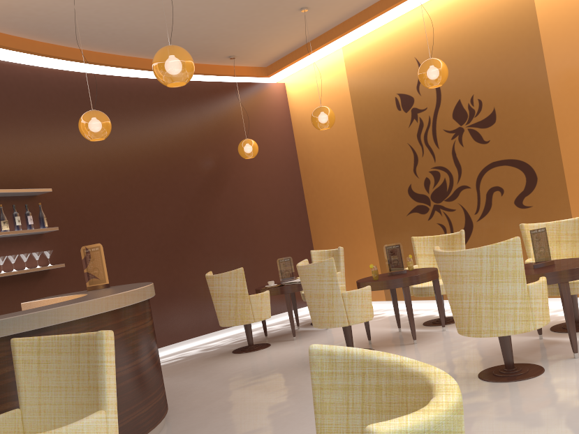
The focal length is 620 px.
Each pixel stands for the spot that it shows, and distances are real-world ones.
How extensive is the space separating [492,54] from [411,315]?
3189 mm

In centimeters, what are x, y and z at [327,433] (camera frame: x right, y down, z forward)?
(9, 51, 144)

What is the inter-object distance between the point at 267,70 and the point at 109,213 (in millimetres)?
3555

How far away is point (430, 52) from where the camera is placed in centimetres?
778

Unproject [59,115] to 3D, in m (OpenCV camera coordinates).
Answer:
(-2.81, -1.24, 7.70)

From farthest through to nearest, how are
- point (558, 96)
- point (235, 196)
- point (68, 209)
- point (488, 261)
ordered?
point (235, 196)
point (68, 209)
point (558, 96)
point (488, 261)

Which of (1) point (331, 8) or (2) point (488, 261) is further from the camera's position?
(1) point (331, 8)

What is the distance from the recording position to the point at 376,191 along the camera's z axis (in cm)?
887

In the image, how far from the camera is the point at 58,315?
3.80 m

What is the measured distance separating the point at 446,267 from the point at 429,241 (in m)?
3.07

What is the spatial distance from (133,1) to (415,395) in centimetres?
630

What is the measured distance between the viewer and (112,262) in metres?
7.97

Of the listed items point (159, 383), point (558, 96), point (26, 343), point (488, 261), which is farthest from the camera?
point (558, 96)

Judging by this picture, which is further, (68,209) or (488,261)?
(68,209)

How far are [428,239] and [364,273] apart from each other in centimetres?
202

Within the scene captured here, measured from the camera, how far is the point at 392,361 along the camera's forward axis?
1.32 metres

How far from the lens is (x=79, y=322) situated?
396 cm

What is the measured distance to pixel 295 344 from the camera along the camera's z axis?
24.1 feet

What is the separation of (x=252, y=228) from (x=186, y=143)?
1.64m

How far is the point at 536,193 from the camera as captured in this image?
22.3ft

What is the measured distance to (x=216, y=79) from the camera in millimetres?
9767

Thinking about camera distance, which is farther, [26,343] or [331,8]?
[331,8]

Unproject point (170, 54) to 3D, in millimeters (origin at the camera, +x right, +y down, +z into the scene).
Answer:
(-832, -1134, 4389)
